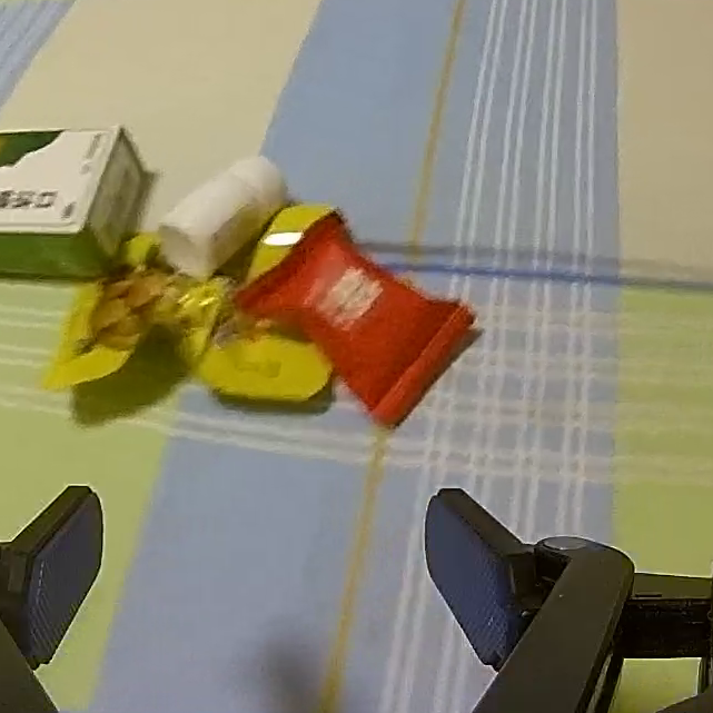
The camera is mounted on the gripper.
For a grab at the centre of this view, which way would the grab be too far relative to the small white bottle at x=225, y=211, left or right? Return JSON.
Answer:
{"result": "right"}
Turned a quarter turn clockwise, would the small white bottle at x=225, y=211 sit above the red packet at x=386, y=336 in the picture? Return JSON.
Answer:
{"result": "yes"}
